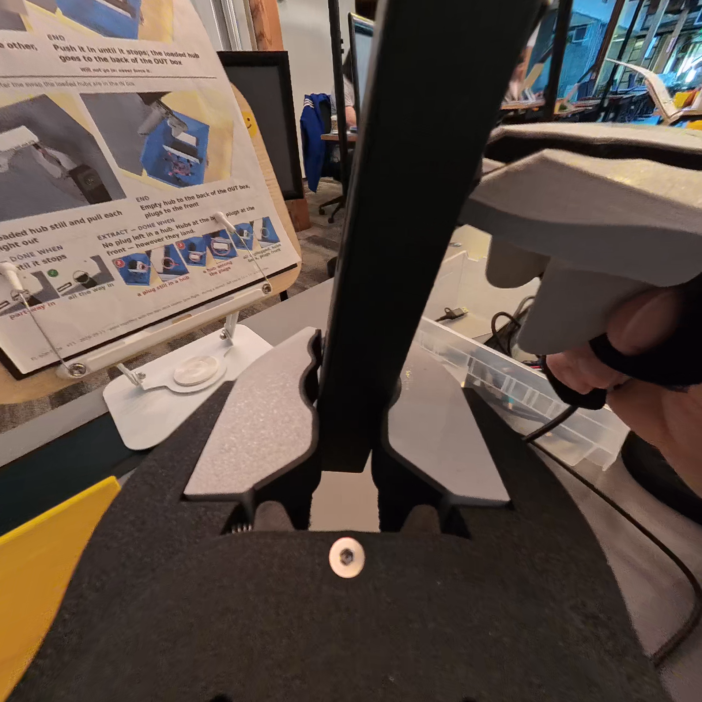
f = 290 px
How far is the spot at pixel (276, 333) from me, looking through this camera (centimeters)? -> approximately 51.8 cm
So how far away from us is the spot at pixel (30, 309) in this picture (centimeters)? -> approximately 24.2 cm
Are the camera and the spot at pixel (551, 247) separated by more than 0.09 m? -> no
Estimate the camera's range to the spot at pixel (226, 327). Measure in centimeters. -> approximately 46.9 cm
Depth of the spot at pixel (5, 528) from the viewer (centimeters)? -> approximately 28.9 cm
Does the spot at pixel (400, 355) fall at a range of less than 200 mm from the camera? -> yes
